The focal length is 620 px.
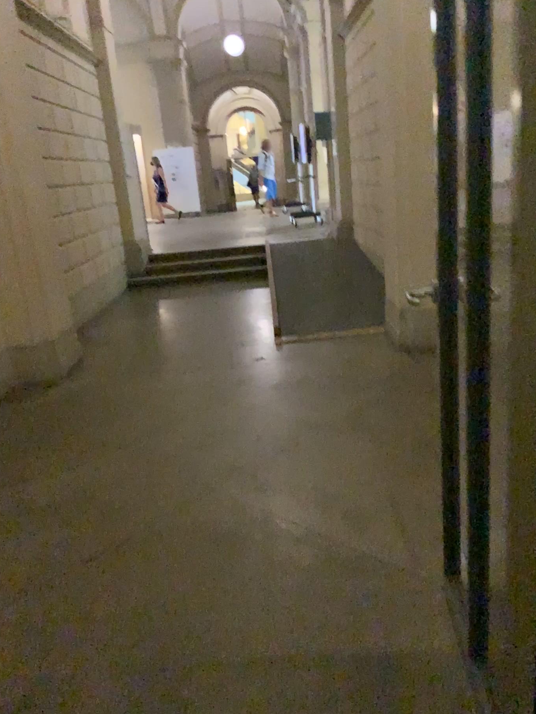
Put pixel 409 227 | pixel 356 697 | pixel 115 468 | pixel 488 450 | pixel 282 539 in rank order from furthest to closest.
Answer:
pixel 409 227, pixel 115 468, pixel 282 539, pixel 356 697, pixel 488 450

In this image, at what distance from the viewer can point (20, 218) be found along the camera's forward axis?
182 inches

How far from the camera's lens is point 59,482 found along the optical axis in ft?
10.4

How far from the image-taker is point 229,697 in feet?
5.87

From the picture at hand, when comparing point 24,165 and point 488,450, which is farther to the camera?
point 24,165

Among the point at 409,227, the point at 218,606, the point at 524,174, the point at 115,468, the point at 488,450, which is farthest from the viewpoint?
the point at 409,227

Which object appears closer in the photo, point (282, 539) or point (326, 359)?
point (282, 539)

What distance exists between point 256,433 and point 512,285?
2.56 metres

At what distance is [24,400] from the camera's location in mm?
4457

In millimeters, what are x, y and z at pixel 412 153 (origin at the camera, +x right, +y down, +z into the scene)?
(1020, -1437, 4398)

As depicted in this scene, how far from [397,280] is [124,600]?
131 inches

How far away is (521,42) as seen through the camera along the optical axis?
97cm

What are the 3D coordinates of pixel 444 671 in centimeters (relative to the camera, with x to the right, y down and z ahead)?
(50, 88, 176)

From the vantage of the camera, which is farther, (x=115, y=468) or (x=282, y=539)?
(x=115, y=468)

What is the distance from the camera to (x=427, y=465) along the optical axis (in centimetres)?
300

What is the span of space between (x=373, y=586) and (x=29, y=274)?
376 cm

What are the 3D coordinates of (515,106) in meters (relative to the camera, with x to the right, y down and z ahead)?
(0.39, -0.40, 0.99)

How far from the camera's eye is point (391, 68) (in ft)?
14.8

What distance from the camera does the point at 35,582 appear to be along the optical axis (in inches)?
94.1

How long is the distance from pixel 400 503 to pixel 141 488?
123 cm

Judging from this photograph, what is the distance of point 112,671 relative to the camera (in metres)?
1.91

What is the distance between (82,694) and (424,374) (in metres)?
3.01

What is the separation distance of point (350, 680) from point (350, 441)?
161cm
